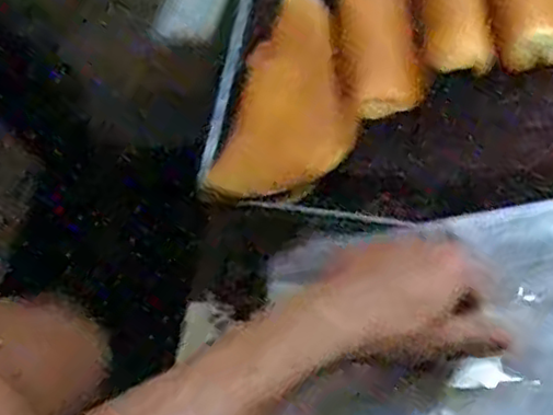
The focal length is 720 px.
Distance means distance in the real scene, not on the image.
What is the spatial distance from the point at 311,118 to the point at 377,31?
0.228 ft

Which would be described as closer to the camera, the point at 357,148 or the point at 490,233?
the point at 490,233

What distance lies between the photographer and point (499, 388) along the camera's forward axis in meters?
0.413

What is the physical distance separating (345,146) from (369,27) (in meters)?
0.076

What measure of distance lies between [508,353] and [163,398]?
0.216 metres

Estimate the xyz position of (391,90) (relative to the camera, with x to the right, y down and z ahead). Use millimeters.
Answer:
(75, -76, 468)

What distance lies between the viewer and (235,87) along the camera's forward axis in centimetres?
49.5

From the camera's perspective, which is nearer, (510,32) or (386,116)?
(510,32)

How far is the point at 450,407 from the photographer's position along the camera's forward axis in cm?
41.3

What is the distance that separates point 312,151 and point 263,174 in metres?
0.035

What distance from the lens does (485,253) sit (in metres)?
0.423

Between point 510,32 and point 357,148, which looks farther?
point 357,148

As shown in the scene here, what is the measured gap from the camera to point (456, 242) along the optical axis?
1.393ft

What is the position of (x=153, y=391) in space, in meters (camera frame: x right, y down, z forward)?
(-0.052, 0.080, 0.316)

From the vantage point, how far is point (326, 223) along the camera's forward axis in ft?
1.555

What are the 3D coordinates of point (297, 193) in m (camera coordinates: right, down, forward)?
(0.014, -0.009, 0.480)

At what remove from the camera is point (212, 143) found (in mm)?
498

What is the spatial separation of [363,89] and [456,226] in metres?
0.110

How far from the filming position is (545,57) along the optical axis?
412 millimetres

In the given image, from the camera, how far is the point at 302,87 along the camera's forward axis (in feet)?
1.559

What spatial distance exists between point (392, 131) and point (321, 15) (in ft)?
0.290
